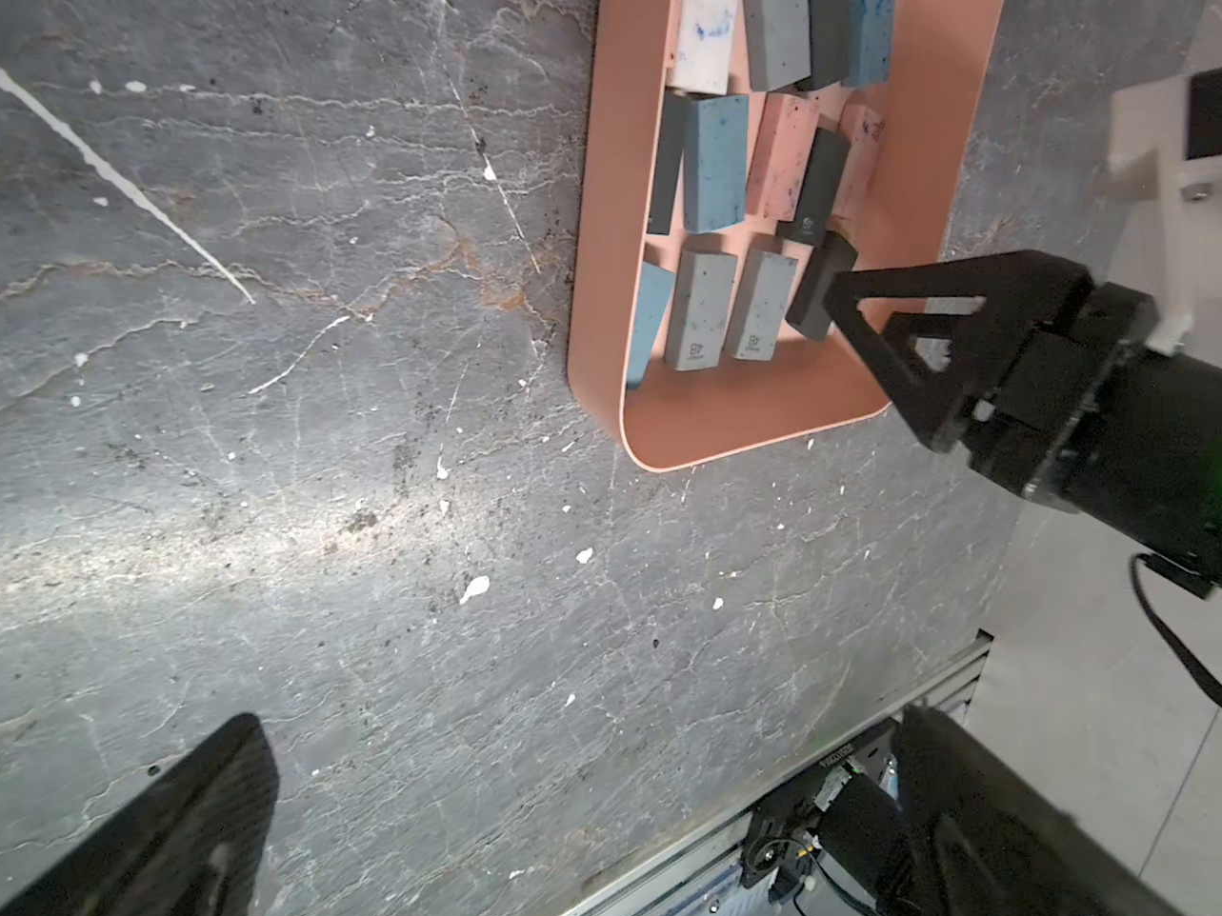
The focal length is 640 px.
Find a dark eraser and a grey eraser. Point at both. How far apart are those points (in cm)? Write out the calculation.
Dark eraser: at (802, 309), depth ≈ 28.8 cm
Grey eraser: at (707, 269), depth ≈ 24.7 cm
Offset in the image plane ≈ 5.1 cm
Depth offset = 28.8 − 24.7 = 4.1 cm
Distance = √(offset in the image plane² + depth offset²) = √(5.1² + 4.1²) = 6.5 cm
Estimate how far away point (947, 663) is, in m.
0.63
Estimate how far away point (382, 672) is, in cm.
22.7
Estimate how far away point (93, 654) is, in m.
0.17
